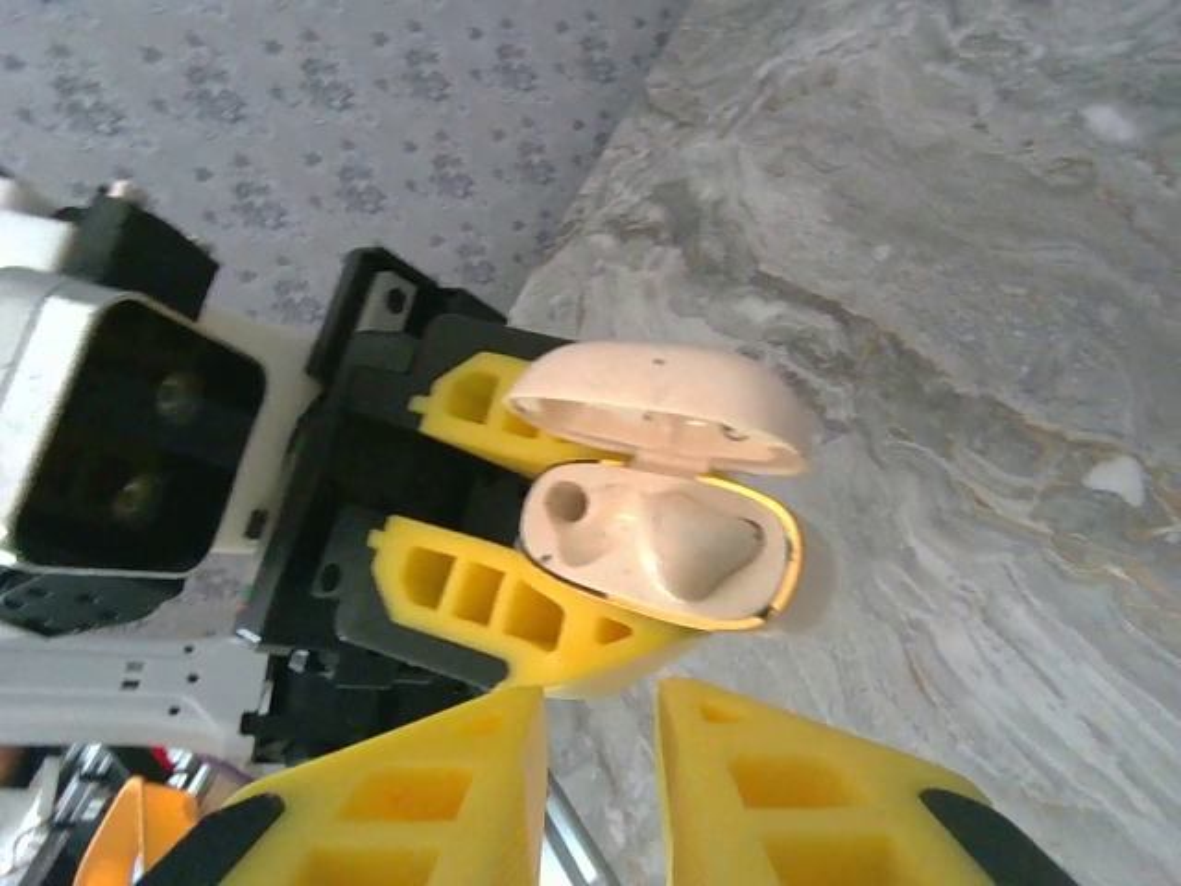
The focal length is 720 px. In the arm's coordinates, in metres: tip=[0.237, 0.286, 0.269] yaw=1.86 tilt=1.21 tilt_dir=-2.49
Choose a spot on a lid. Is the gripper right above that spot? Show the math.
Lid: pixel (703, 407)
Where the gripper would land: (1121, 855)
Error right in the picture ≈ 0.025 m (measured in the arm's xy plane; from this camera angle, the point appears left of the landing spot)
Error up in the picture ≈ 0.034 m
Picture right, in the arm's axes = (cos(yaw), sin(yaw)) = (cos(1.86), sin(1.86)) = (-0.285, 0.958)
Picture up, in the arm's axes = (-sin(yaw), cos(yaw)) = (-0.958, -0.285)
Move = error right × picture right + error up × picture up = 0.025 × (-0.285, 0.958) + 0.034 × (-0.958, -0.285) = (-0.040, 0.014) m
Target = tip + move = (0.237, 0.286) + (-0.040, 0.014) = (0.197, 0.300) m
Distance to move = √((-0.040)² + 0.014²) = 0.042 m
Lined up (within 0.02 m)? 0.042 ≥ 0.02, so no
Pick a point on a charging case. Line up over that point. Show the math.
Charging case: pixel (661, 536)
Where the gripper would land: (1121, 855)
Error right in the picture ≈ 0.009 m (measured in the arm's xy plane; from this camera angle, the point appears left of the landing spot)
Error up in the picture ≈ 0.024 m
Picture right, in the arm's axes = (cos(yaw), sin(yaw)) = (cos(1.86), sin(1.86)) = (-0.285, 0.958)
Picture up, in the arm's axes = (-sin(yaw), cos(yaw)) = (-0.958, -0.285)
Move = error right × picture right + error up × picture up = 0.009 × (-0.285, 0.958) + 0.024 × (-0.958, -0.285) = (-0.026, 0.002) m
Target = tip + move = (0.237, 0.286) + (-0.026, 0.002) = (0.211, 0.288) m
Distance to move = √((-0.026)² + 0.002²) = 0.026 m
Lined up before moving (within 0.02 m)? 0.026 ≥ 0.02, so no
